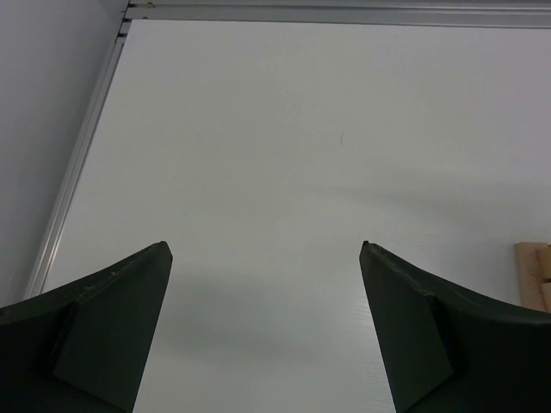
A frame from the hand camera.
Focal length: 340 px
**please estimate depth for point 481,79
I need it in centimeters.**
41.5

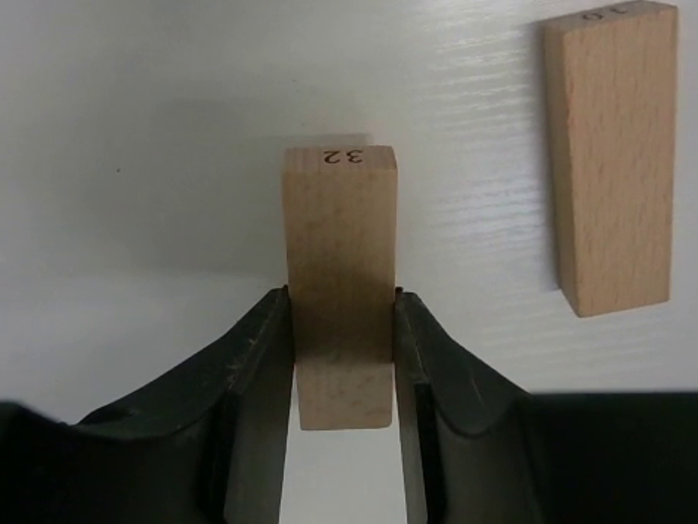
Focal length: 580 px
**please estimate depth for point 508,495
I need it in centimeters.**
3.8

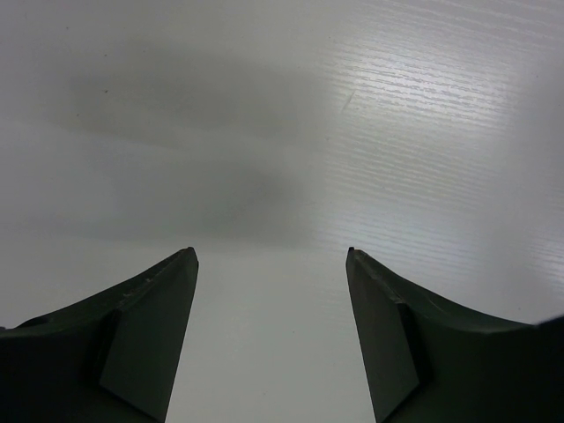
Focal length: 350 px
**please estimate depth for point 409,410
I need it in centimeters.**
7.7

